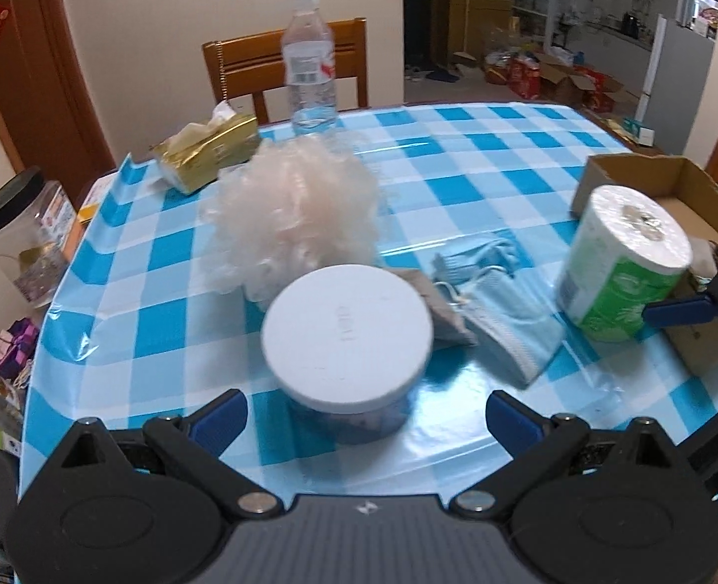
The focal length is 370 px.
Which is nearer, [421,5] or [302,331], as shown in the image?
[302,331]

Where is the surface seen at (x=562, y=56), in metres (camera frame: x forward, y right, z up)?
(2.604, 1.918, 2.264)

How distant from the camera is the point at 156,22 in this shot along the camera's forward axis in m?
1.273

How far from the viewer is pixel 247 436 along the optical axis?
0.770 feet

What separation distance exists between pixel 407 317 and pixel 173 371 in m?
0.194

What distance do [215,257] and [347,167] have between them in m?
0.108

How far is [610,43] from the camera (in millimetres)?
2763

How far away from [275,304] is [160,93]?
6.590ft

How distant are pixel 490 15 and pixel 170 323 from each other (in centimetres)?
392.3

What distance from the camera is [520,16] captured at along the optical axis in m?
2.858

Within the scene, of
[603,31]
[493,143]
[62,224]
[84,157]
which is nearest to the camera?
[62,224]

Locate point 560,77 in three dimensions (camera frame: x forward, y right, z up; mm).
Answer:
(2305, 1613, 1754)

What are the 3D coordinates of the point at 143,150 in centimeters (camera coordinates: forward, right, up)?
(177.5, -125.0, 82.9)

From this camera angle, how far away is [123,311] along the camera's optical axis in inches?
12.35

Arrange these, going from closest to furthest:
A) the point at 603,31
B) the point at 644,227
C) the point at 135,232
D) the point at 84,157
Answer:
1. the point at 644,227
2. the point at 135,232
3. the point at 84,157
4. the point at 603,31

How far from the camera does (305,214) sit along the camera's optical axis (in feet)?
0.755

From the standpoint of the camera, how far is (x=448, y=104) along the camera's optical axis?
0.595m

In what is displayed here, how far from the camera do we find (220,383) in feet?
0.862

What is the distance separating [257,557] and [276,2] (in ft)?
6.751

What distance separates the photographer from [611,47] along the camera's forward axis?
2772 millimetres

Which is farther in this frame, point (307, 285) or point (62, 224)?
point (62, 224)

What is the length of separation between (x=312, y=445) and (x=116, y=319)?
23.5cm

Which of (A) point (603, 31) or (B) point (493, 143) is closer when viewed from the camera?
(B) point (493, 143)
